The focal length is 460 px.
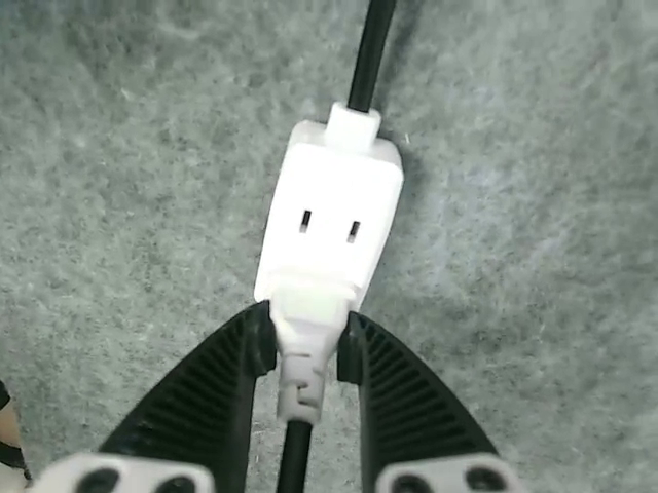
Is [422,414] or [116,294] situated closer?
[422,414]

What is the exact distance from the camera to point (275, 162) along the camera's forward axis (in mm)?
119

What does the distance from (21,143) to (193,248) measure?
0.180 ft

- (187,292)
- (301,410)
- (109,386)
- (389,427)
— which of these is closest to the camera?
(389,427)

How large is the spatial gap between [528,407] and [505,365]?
0.063 feet

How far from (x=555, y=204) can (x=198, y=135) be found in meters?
0.091

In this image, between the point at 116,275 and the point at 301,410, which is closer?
the point at 301,410

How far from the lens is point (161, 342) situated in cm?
15.9

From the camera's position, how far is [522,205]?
0.376 feet

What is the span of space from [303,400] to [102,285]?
0.266ft

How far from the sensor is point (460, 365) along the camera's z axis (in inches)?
5.62

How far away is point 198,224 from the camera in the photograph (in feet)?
0.434

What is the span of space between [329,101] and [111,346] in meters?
0.119

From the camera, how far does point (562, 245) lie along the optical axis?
0.392 ft

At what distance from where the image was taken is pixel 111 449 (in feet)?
0.256

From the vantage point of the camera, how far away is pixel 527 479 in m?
0.166

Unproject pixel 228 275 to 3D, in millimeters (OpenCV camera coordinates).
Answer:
(-33, 9, 140)

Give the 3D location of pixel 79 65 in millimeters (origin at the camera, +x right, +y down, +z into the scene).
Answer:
(-65, -46, 117)

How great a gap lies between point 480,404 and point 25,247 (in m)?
0.154

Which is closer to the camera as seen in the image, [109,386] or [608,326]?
[608,326]

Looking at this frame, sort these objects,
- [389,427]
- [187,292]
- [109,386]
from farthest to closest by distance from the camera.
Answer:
[109,386], [187,292], [389,427]

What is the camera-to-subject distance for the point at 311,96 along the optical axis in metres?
0.108

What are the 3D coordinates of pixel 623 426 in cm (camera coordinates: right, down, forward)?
(9.1, 5.7, 14.7)
